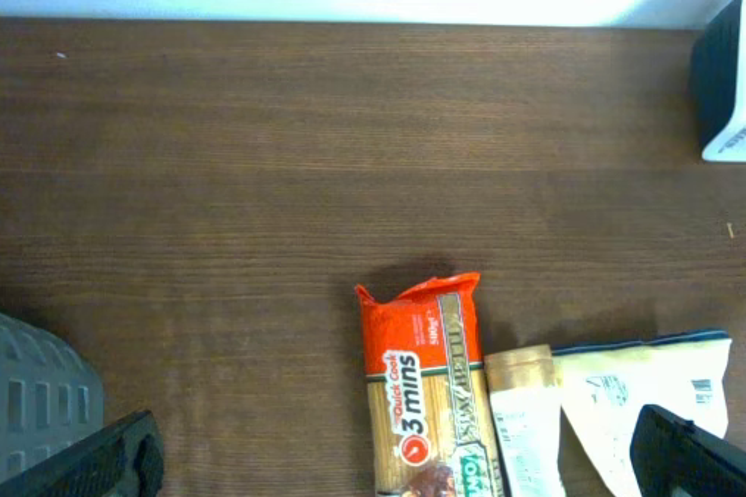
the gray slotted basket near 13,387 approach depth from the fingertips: 11.3 cm
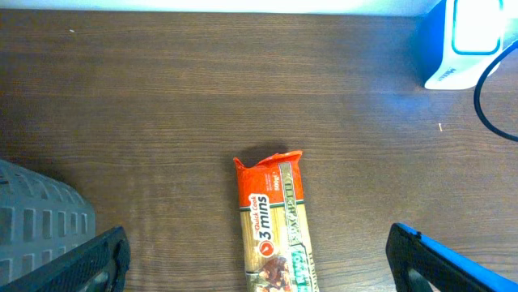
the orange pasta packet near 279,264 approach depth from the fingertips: 14.7 cm
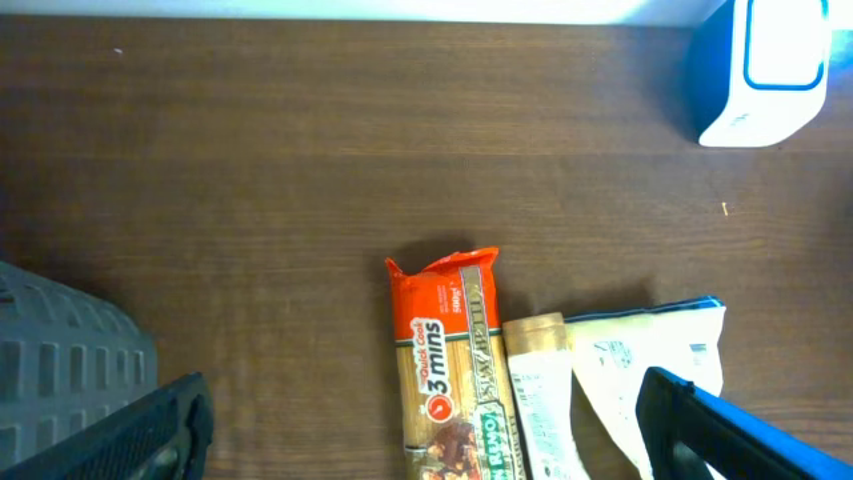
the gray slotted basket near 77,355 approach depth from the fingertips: 11.3 cm
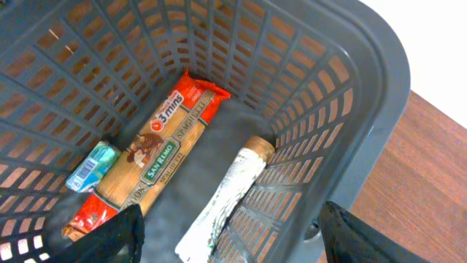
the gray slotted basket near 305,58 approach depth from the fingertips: 18.0 cm
